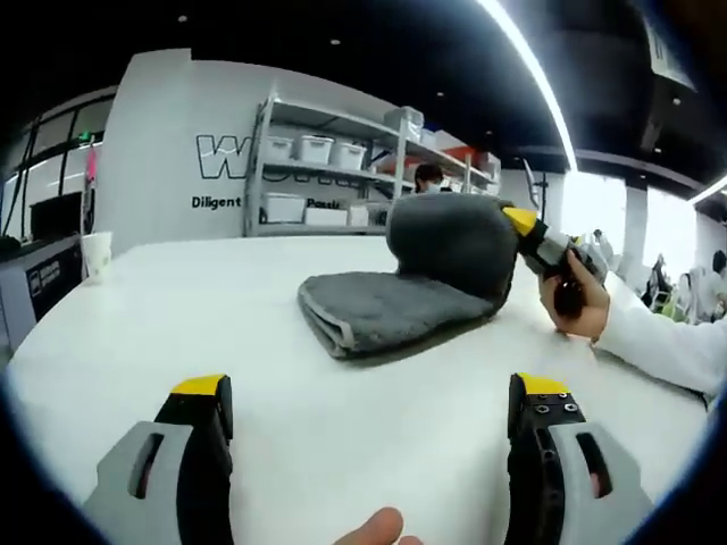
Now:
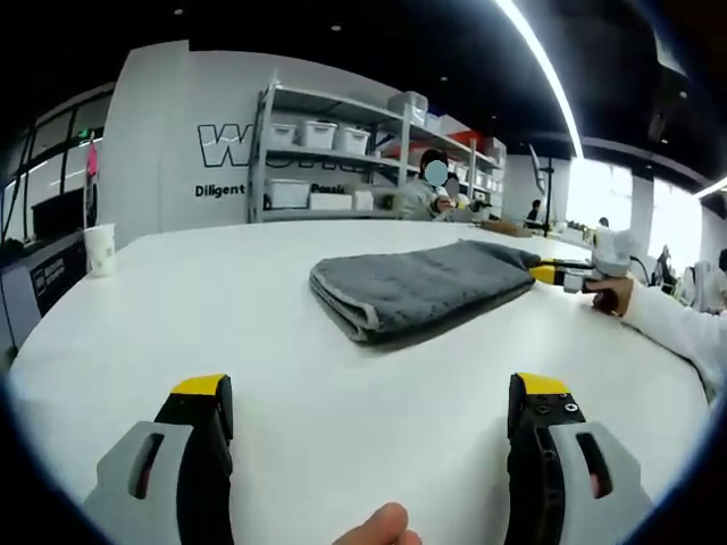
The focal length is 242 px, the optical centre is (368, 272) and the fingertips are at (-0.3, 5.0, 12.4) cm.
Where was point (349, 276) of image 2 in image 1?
[333, 294]
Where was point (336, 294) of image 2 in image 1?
[318, 312]
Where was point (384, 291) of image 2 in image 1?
[365, 309]
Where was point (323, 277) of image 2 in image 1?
[308, 295]
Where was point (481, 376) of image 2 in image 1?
[469, 391]
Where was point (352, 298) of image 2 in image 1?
[332, 316]
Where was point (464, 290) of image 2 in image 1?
[446, 308]
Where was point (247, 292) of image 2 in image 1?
[240, 306]
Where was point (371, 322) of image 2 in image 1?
[347, 340]
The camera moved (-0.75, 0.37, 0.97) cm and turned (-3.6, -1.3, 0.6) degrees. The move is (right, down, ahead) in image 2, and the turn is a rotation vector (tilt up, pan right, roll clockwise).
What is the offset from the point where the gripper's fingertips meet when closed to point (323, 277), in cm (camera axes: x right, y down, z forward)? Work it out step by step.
Match in image 1: (308, 295)
Lens distortion: small
With the camera's turn undone = (308, 295) rotated by (3.6, 1.3, -0.6) degrees = (314, 280)
Parallax in x = 314 - 323 = -9 px, too small to triangulate
Depth by eye ≈ 24.8 cm
Right of the camera = (x - centre x) * depth / focal length = (323 - 368) * 24.8 / 242 = -4.6 cm
Down from the camera = (y - centre y) * depth / focal length = (277 - 272) * 24.8 / 242 = 0.5 cm
From the fingertips = (right, down, depth) - fingertips = (-4.6, 0.5, 24.8) - (-0.3, 5.0, 12.4) = (-4.3, -4.5, 12.4) cm
Is that point where the fingertips would close? no
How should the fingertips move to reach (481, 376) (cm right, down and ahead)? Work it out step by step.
Match in image 1: (469, 391)
Lens distortion: too large to triangulate
Depth by eye ≈ 14.4 cm
Right of the camera ≈ 7.9 cm
Down from the camera ≈ 7.2 cm
From the fingertips = (right, down, depth) - fingertips = (7.9, 7.2, 14.4) - (-0.3, 5.0, 12.4) = (8.2, 2.2, 2.0) cm
Is that point where the fingertips would close? no
